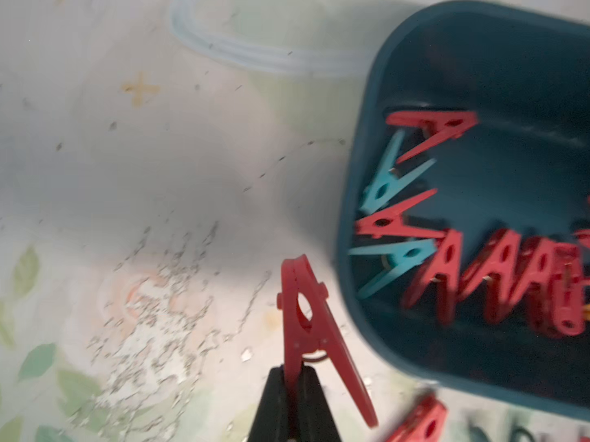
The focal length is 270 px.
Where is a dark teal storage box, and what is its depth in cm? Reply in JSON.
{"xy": [578, 95], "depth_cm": 15.9}
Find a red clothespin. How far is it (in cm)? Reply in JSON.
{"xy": [309, 335], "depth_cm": 9.1}
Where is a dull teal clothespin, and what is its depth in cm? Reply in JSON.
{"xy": [407, 254], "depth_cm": 17.6}
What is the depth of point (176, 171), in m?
0.18
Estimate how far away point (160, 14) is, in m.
0.19
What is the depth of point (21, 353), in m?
0.17
